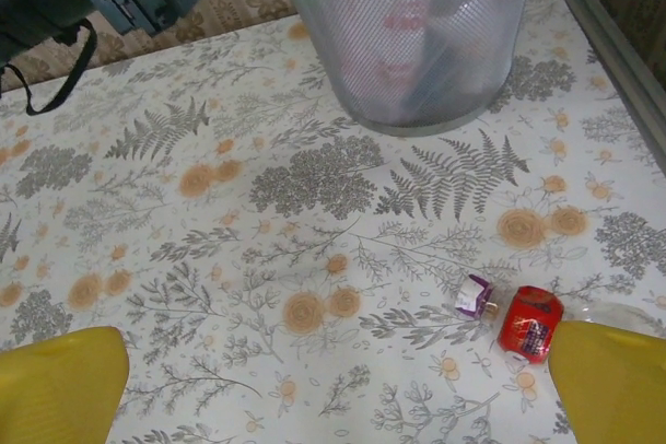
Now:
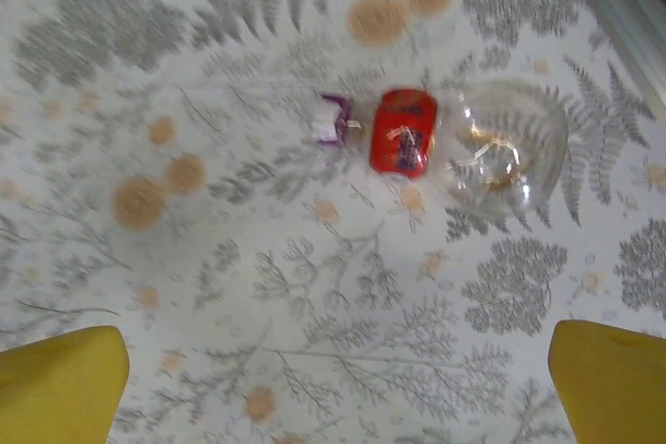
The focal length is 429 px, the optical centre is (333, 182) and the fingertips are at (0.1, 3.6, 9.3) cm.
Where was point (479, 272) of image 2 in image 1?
out of view
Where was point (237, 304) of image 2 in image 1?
[356, 423]
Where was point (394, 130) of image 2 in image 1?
[525, 319]
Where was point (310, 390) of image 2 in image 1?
out of view
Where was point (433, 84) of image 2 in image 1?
[561, 290]
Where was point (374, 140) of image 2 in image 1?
[506, 322]
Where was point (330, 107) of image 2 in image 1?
[476, 286]
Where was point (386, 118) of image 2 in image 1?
[519, 307]
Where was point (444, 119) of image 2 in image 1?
[567, 321]
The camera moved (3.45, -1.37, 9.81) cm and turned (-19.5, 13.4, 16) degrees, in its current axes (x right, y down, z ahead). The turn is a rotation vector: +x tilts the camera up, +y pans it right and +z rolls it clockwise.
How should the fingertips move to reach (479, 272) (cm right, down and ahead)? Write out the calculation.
Same point in image 1: out of view, so can't triangulate
Depth by eye ≈ 27.4 cm
Right of the camera = (x - centre x) * depth / focal length = (479 - 333) * 27.4 / 429 = 9.3 cm
Down from the camera = (y - centre y) * depth / focal length = (272 - 182) * 27.4 / 429 = 5.7 cm
From the fingertips = (right, down, depth) - fingertips = (9.3, 5.7, 27.4) - (0.1, 3.6, 9.3) = (9.2, 2.1, 18.1) cm
Would the fingertips close on that exact spot? no
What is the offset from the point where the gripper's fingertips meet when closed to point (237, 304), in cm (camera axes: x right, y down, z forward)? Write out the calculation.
Same point in image 1: (356, 423)
Lens distortion: small
With the camera's turn undone = (356, 423) rotated by (19.5, -13.4, -16) degrees = (298, 257)
Parallax in x = 298 - 237 = 61 px
Pixels from centre = 298 - 333 = -35 px
Depth = (focal length * move right - pixels from centre * move ahead) / parallax = (429 * 3.45 - (-35) * 9.81) / 61 = (1480.05 - (-343.35)) / 61 = 1823.4 / 61 = 29.9 cm
Right of the camera = (x - centre x) * depth / focal length = (237 - 333) * 29.9 / 429 = -6.7 cm
Down from the camera = (y - centre y) * depth / focal length = (304 - 182) * 29.9 / 429 = 8.5 cm
From the fingertips = (right, down, depth) - fingertips = (-6.7, 8.5, 29.9) - (0.1, 3.6, 9.3) = (-6.8, 4.9, 20.6) cm
Would the fingertips close on that exact spot? no
